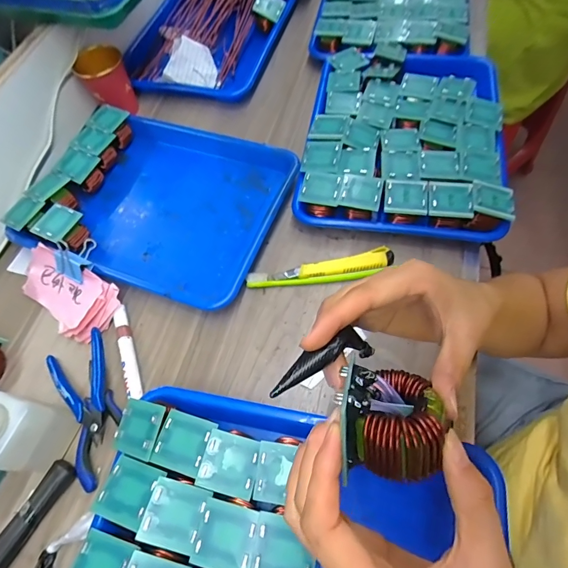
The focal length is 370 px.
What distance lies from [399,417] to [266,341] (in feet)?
0.827

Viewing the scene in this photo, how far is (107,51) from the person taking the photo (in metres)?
0.565

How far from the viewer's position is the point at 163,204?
51.8cm

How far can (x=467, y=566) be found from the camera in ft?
0.485

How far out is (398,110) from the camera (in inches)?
19.46

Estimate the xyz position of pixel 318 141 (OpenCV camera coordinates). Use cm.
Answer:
(4.4, -18.3, 47.7)

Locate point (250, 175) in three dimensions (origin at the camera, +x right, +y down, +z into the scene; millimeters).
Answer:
(-47, -152, 521)

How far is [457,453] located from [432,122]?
0.436 meters

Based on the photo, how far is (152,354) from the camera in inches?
16.14

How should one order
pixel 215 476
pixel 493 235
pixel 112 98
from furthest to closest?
pixel 112 98, pixel 493 235, pixel 215 476

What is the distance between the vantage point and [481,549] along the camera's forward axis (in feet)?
0.489

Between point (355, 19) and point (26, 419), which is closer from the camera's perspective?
point (26, 419)

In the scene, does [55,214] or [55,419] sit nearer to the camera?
[55,419]

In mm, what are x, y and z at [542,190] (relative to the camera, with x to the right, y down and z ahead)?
(1063, -384, 1528)

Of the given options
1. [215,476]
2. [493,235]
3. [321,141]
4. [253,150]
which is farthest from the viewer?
[253,150]

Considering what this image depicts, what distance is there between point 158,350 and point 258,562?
225mm

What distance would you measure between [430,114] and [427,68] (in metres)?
0.176

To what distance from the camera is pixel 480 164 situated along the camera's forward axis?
1.420ft

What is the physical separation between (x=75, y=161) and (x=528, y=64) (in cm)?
115.4

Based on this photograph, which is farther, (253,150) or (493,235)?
(253,150)

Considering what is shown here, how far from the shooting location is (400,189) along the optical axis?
0.426 meters

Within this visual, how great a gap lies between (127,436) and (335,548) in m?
0.242

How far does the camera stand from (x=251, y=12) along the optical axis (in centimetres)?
67.8
